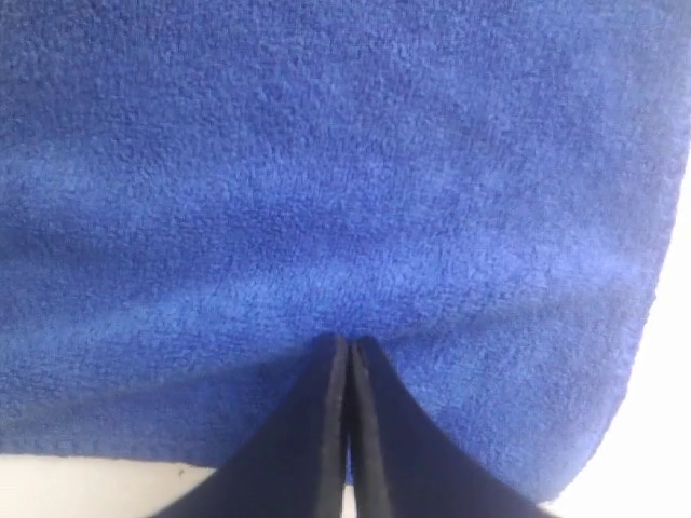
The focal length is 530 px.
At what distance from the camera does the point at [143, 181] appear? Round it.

Roughly 11 centimeters.

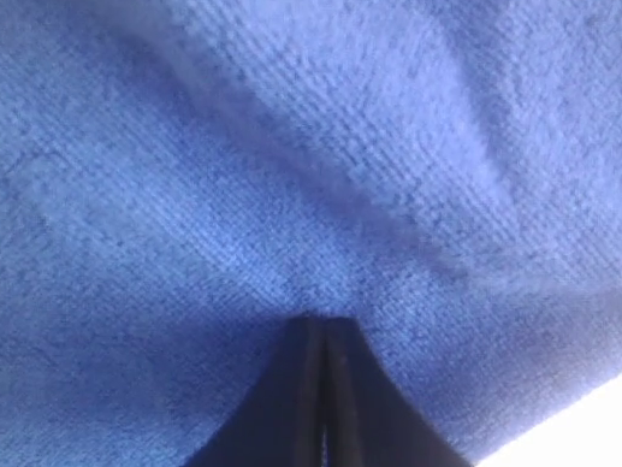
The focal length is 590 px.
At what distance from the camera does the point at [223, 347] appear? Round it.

Roughly 11 centimeters.

